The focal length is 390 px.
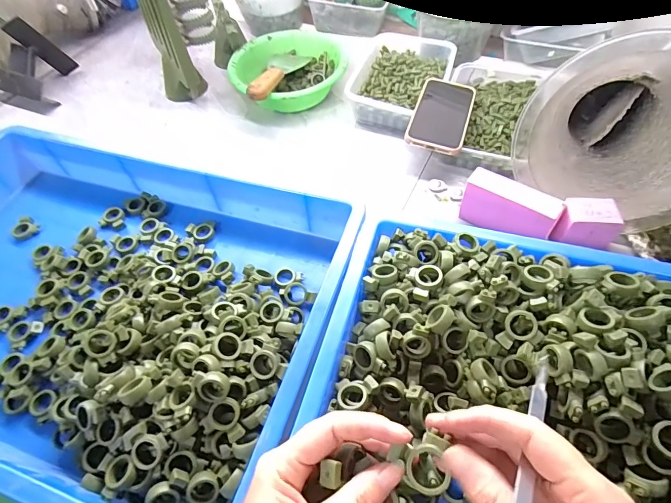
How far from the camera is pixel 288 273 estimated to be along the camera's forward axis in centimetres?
48.9

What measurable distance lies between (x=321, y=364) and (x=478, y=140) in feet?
1.41

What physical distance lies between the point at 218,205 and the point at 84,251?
7.09 inches

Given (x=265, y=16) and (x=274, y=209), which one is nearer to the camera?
(x=274, y=209)

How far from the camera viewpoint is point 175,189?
1.793 ft

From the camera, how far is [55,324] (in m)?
0.46

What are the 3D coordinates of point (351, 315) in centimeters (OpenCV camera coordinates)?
(1.6, 6.2, 38.2)

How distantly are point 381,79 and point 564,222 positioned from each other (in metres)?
0.39

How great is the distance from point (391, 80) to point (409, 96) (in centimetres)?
5.9

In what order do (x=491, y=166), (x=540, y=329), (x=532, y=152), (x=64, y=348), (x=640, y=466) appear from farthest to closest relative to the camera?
(x=491, y=166)
(x=532, y=152)
(x=64, y=348)
(x=540, y=329)
(x=640, y=466)

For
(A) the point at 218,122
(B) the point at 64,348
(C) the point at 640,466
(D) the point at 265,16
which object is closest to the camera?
(C) the point at 640,466

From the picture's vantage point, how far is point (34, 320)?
18.46 inches

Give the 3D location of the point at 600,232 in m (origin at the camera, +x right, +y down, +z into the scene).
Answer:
(0.301, -0.022, 0.446)

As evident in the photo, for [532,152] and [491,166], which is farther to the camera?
[491,166]

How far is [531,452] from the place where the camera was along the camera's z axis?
21.0 cm

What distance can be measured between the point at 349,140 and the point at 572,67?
331 millimetres

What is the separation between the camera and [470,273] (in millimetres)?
391

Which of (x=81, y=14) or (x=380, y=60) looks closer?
(x=380, y=60)

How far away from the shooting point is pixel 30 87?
69.0cm

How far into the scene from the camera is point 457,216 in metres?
0.54

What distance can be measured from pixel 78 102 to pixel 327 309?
68.2 centimetres

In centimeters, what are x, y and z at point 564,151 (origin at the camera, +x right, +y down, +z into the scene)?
(30.8, -13.4, 52.8)

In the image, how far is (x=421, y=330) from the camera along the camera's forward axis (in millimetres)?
356
